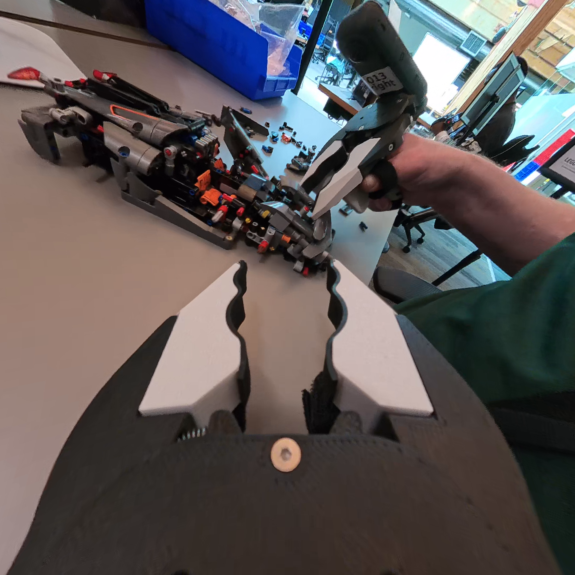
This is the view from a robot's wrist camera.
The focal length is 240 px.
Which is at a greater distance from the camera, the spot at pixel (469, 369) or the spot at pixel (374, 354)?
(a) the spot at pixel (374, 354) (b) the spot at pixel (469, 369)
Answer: b
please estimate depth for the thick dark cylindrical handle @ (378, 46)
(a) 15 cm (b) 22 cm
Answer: b
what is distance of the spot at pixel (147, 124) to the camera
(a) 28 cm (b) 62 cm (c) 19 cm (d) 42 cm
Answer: c
